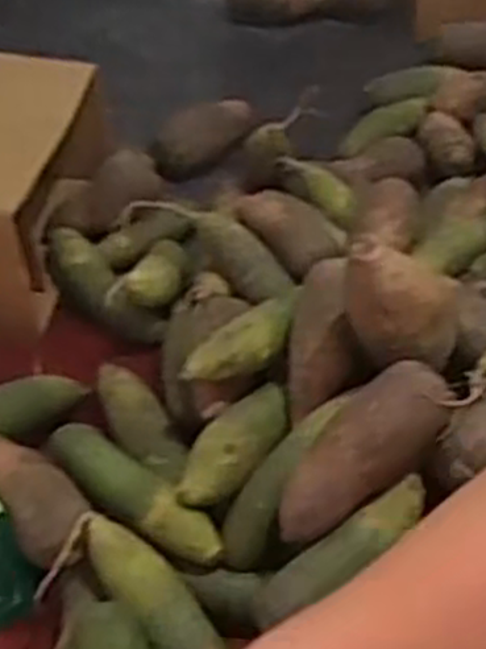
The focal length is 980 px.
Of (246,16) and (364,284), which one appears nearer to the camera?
(364,284)

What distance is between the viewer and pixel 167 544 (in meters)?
0.83

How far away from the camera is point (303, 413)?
2.938 feet

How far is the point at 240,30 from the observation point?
1.85 meters

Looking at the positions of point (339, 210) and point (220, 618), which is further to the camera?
point (339, 210)

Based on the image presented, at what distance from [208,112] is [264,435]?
704 mm

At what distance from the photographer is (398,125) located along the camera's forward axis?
142.5 cm

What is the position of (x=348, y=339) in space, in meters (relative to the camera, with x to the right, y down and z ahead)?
(0.096, 0.015, 0.889)

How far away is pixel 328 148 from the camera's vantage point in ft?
5.14

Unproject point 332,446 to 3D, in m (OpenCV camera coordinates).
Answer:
(0.073, 0.099, 0.786)

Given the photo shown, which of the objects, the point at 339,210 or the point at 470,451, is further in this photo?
the point at 339,210

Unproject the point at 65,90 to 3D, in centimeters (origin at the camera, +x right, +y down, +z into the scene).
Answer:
(-21.1, -27.9, 127.2)

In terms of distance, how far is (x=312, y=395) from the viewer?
0.89 meters

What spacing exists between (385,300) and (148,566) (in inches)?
11.50

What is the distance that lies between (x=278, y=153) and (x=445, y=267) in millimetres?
326

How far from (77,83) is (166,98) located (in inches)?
16.75

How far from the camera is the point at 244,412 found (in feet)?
2.90

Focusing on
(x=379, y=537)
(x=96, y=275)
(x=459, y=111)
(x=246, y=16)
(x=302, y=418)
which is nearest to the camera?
(x=379, y=537)

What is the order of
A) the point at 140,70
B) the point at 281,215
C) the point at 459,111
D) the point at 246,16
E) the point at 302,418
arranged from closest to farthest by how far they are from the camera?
the point at 302,418 → the point at 281,215 → the point at 459,111 → the point at 140,70 → the point at 246,16

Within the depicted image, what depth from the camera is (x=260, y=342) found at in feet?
3.02

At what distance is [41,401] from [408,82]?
31.99 inches

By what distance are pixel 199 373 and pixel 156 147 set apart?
627 mm

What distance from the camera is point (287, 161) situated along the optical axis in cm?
123.7
